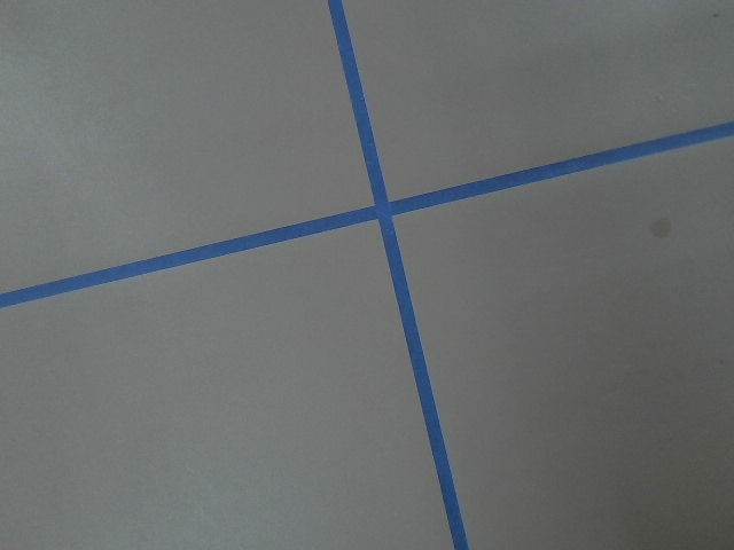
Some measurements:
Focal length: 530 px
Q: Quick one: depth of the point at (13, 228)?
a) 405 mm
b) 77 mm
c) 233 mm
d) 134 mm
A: a
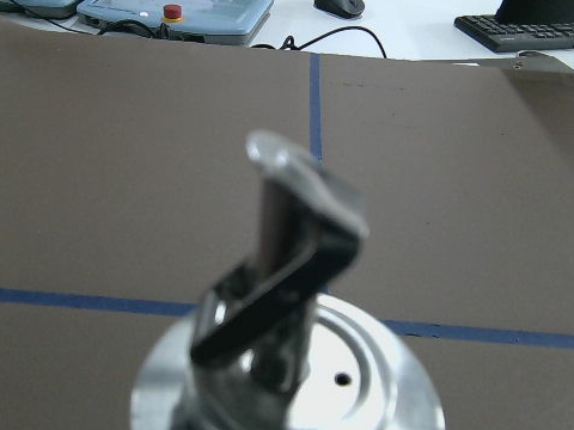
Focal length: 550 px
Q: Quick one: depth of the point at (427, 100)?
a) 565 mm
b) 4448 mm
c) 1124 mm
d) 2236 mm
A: a
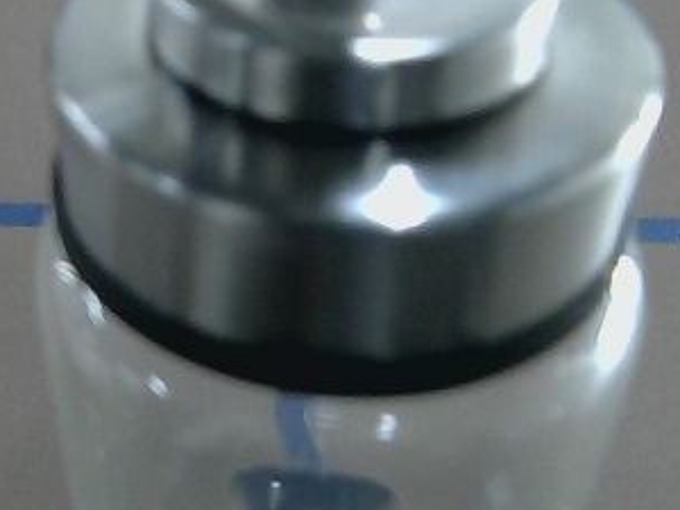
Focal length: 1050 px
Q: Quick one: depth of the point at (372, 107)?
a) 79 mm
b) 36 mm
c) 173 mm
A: a
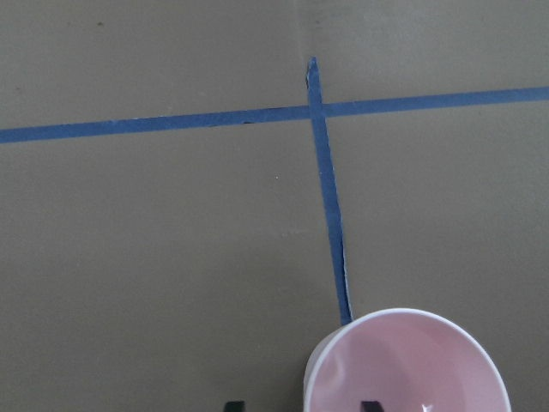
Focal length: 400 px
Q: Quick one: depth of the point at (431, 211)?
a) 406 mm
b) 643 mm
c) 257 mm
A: c
